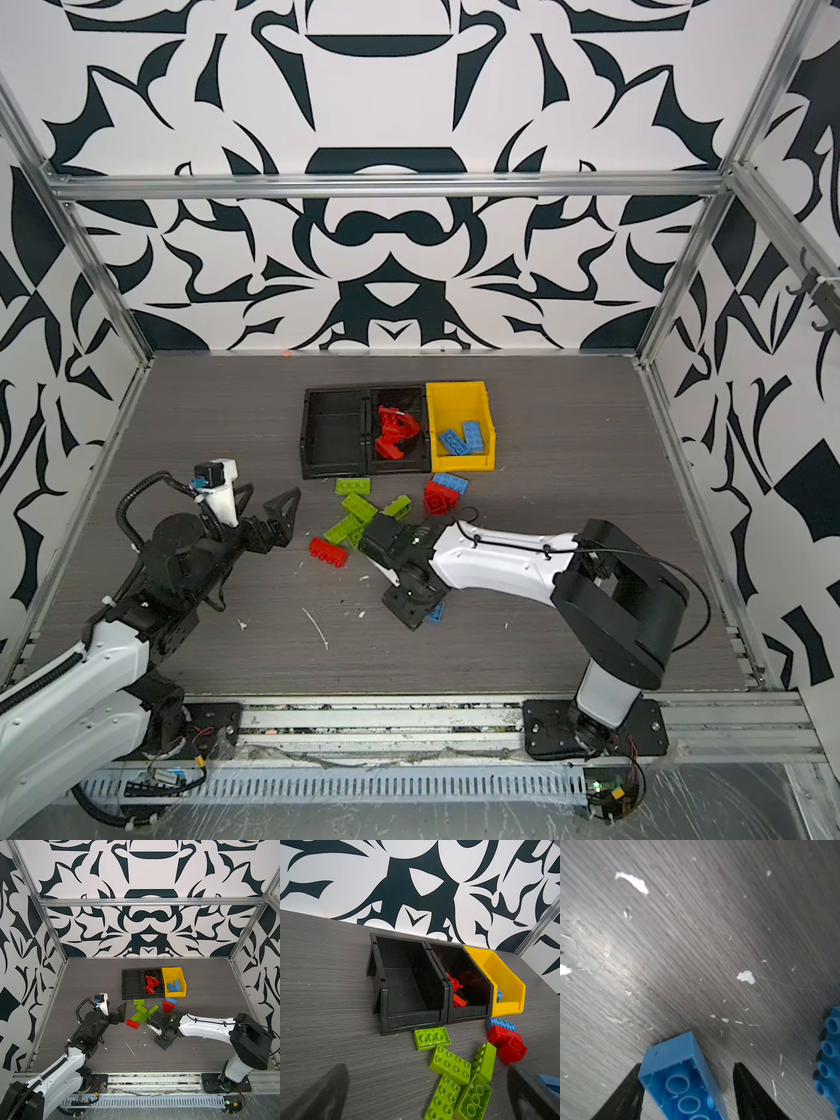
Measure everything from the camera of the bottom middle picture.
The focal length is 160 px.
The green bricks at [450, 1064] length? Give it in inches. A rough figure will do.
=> About 3 in
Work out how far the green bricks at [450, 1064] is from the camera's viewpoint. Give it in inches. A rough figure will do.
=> About 10 in
